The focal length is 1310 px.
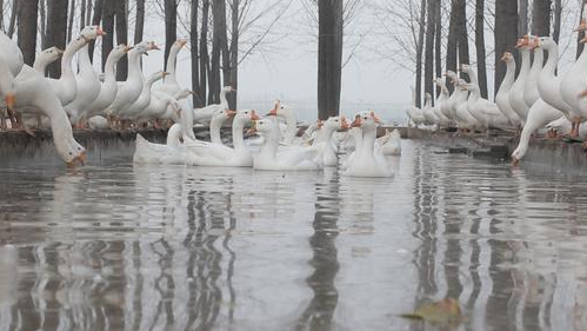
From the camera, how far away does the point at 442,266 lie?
6.41 metres

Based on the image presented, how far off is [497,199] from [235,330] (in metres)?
7.08

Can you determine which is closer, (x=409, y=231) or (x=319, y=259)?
(x=319, y=259)

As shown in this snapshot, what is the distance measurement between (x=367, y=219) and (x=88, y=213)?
1962 millimetres

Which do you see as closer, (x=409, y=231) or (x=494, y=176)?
(x=409, y=231)

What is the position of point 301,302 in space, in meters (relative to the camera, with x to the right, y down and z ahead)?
(0.03, 0.55, 5.24)

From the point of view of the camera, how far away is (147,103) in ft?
81.5

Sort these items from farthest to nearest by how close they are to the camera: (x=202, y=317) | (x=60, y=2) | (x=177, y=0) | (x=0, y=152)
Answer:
(x=177, y=0) > (x=60, y=2) > (x=0, y=152) > (x=202, y=317)

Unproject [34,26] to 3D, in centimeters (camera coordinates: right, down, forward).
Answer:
(-461, -247, 2319)

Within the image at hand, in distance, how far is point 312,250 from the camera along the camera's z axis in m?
7.07

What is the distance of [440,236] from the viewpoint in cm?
793

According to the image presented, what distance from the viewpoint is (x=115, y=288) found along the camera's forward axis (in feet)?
18.1

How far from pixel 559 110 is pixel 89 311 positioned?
47.0 ft

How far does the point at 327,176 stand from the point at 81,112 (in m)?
5.73

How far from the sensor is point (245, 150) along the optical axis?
17587 mm

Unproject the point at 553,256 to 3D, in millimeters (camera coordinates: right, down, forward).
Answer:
(1375, 479, 6926)

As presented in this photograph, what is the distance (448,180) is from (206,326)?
33.5 feet

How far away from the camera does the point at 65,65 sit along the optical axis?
1884 cm

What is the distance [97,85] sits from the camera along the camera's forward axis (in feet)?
65.0

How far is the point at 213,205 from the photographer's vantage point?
10303mm

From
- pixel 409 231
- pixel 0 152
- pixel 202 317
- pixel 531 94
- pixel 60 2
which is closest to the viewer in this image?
pixel 202 317

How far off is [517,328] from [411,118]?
135ft
